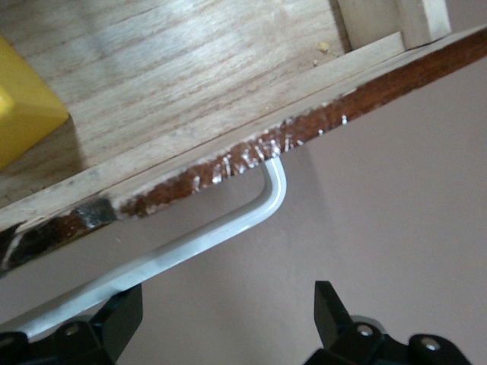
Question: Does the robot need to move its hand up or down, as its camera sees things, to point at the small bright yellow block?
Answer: Up

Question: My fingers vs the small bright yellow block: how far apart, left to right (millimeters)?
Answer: Left: 92 millimetres

